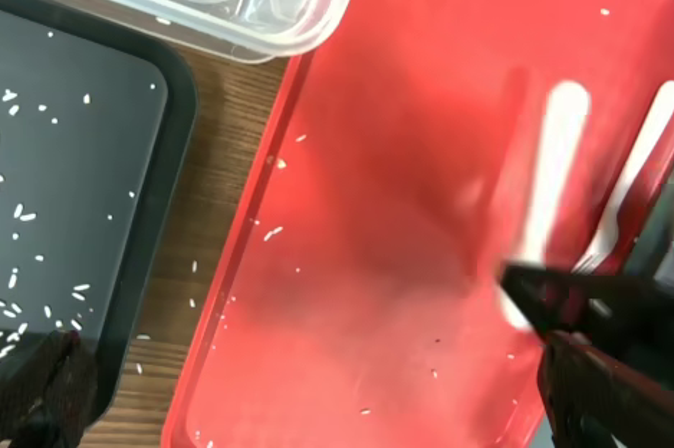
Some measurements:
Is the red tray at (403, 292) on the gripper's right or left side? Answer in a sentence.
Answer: Measured against the claw, the red tray at (403, 292) lies right.
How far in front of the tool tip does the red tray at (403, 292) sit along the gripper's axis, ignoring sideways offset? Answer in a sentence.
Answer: The gripper's remaining advance to be level with the red tray at (403, 292) is 17.5 cm.
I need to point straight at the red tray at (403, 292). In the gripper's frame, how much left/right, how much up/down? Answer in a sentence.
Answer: To line the gripper up with the red tray at (403, 292) in its own frame, it should move 5.7 cm to the right and 12.2 cm down.
